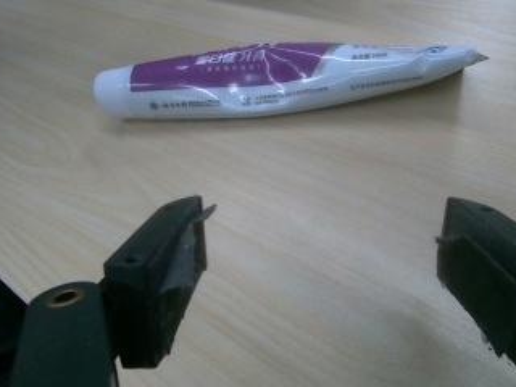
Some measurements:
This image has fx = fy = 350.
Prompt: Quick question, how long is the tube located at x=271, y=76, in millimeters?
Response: 201mm

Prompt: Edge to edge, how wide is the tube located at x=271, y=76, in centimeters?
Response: 3.5cm

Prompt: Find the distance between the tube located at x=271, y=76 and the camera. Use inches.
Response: 7.1in

